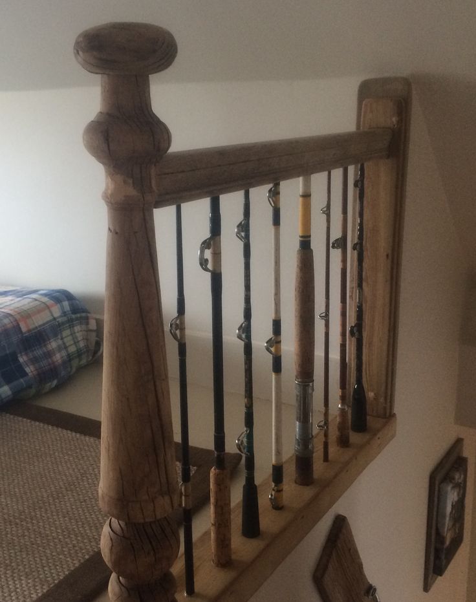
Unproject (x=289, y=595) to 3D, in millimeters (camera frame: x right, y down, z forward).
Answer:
(111, 635, 1403)

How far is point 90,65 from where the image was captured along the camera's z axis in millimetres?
760

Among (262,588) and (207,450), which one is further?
(207,450)

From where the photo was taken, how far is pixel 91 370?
7.82 feet

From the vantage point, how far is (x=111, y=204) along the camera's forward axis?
2.68 ft

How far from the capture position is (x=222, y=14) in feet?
4.96

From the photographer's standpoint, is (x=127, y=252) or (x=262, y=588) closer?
(x=127, y=252)

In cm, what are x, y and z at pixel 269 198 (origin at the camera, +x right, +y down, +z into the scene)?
(6, -19, 122)

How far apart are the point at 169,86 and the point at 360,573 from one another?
152cm

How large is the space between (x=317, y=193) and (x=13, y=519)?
1153 mm

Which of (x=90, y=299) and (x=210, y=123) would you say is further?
(x=90, y=299)

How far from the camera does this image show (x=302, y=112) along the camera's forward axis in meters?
1.79

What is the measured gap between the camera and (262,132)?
188 cm

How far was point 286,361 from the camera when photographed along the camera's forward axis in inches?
79.5

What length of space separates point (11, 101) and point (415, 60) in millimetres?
1631

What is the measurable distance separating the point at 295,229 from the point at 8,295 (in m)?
1.11

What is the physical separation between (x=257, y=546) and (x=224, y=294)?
0.97 m

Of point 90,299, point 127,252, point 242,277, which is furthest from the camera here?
point 90,299

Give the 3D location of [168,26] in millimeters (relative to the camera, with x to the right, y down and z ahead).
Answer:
(-173, -682, 1620)

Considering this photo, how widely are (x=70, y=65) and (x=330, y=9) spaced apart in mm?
1008

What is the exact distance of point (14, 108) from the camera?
2500 millimetres

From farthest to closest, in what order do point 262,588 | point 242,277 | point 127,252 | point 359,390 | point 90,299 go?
point 90,299, point 242,277, point 359,390, point 262,588, point 127,252

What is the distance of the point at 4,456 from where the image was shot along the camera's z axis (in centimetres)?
179
